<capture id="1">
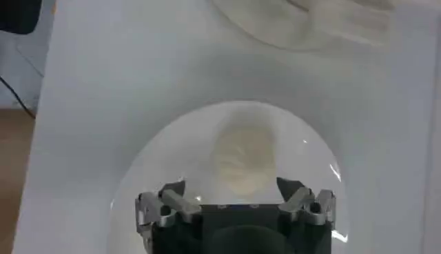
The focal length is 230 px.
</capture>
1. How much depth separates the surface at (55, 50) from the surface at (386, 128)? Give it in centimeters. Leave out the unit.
12.5
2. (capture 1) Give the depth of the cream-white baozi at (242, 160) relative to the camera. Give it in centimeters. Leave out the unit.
28.6
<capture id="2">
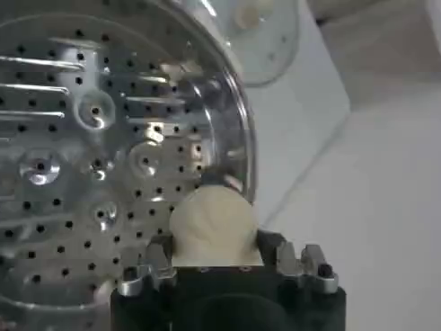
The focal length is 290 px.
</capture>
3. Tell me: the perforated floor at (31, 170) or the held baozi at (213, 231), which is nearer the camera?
held baozi
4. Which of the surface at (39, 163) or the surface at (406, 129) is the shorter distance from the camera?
surface at (39, 163)
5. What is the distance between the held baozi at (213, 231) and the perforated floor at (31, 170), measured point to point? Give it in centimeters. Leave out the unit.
18.1
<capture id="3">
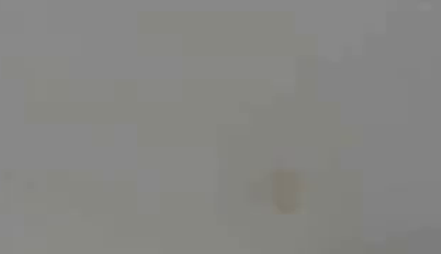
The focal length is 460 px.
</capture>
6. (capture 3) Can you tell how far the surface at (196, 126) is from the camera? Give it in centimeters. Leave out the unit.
68.5
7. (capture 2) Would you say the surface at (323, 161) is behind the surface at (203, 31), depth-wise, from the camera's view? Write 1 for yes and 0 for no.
1
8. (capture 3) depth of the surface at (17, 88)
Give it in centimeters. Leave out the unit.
65.8
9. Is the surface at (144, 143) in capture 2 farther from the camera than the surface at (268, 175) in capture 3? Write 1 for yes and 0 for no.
0
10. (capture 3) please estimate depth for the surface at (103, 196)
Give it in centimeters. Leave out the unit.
66.5
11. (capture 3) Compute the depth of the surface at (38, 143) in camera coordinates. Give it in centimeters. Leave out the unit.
65.9
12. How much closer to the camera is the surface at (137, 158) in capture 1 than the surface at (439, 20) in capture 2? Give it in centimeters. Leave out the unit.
34.3
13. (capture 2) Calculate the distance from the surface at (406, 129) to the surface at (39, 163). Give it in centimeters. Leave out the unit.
65.6
